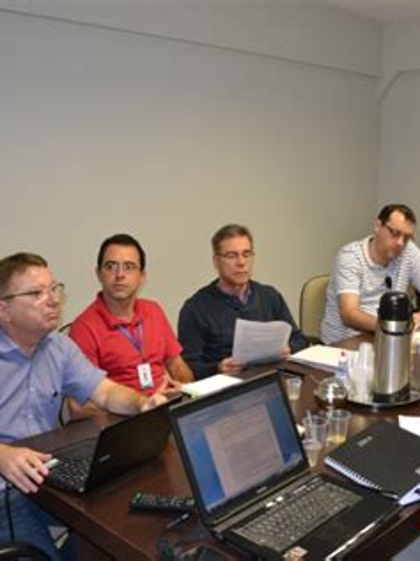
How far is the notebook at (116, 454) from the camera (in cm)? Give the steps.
Edge pixels: (45, 482), (170, 419)
Real size across the view ≈ 32.1 cm
Apparent size = √((170 - 45)² + (482 - 419)²) = 140 px
Focal length ≈ 660 px
Depth = focal length × real size / apparent size = 660 × 32.1 / 140 = 151.3 cm
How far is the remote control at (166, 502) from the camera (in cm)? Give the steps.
Edge pixels: (130, 502), (194, 506)
Real size across the view ≈ 13.5 cm
Apparent size = √((194 - 130)² + (506 - 502)²) = 64 px
Depth = focal length × real size / apparent size = 660 × 13.5 / 64 = 139.2 cm
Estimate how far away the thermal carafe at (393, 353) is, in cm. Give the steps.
Edge pixels: (396, 290), (390, 403)
Real size across the view ≈ 33.7 cm
Apparent size = √((396 - 390)² + (403 - 290)²) = 113 px
Depth = focal length × real size / apparent size = 660 × 33.7 / 113 = 196.8 cm
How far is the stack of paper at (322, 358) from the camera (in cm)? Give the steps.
Edge pixels: (289, 359), (356, 351)
Real size across the view ≈ 25.0 cm
Apparent size = √((356 - 289)² + (359 - 351)²) = 67 px
Depth = focal length × real size / apparent size = 660 × 25.0 / 67 = 246.3 cm
